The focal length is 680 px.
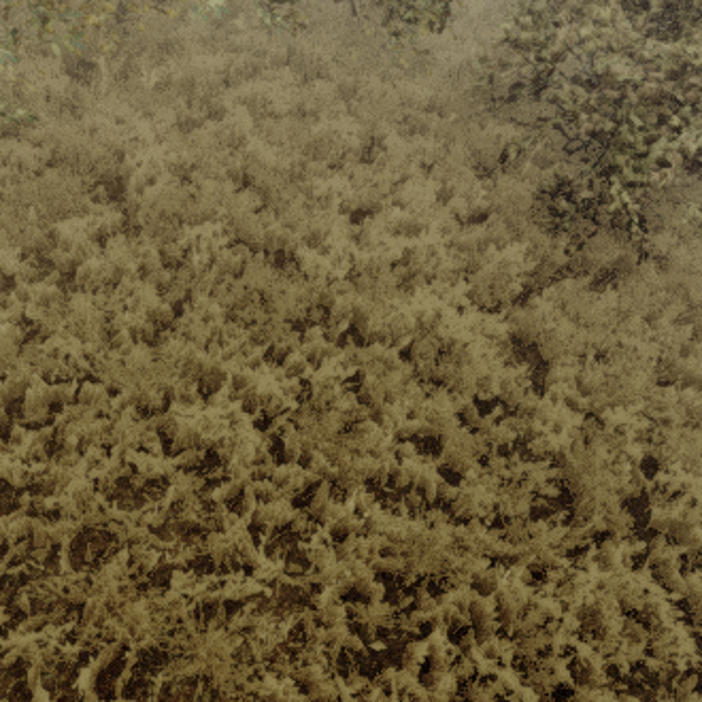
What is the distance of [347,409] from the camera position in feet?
21.1

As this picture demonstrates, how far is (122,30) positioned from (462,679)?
833cm

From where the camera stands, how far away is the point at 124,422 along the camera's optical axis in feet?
17.9

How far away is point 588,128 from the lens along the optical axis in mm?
7239

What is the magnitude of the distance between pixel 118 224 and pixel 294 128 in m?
2.66

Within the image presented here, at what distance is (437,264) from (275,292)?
2.15 metres

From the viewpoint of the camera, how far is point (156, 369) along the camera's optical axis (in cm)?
588

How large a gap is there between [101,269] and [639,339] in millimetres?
5555

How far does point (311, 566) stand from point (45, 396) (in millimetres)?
2543

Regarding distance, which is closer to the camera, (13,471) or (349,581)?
(13,471)

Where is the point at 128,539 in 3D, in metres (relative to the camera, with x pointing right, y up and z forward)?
(-1.69, -1.37, 5.41)

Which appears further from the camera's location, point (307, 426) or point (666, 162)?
point (666, 162)

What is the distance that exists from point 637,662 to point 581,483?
132 centimetres

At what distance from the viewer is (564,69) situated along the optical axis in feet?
36.6

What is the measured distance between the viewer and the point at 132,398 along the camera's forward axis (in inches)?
231

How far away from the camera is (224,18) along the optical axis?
367 inches

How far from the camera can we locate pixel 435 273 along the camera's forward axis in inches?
301

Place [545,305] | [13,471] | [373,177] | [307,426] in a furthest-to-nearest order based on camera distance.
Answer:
1. [373,177]
2. [545,305]
3. [307,426]
4. [13,471]

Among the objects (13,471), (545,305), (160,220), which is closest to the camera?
(13,471)

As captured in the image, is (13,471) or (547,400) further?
(547,400)

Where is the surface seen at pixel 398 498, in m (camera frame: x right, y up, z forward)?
(0.39, -1.20, 6.22)

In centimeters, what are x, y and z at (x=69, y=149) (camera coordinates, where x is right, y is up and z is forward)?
(-302, 215, 685)

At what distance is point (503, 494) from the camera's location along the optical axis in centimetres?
634
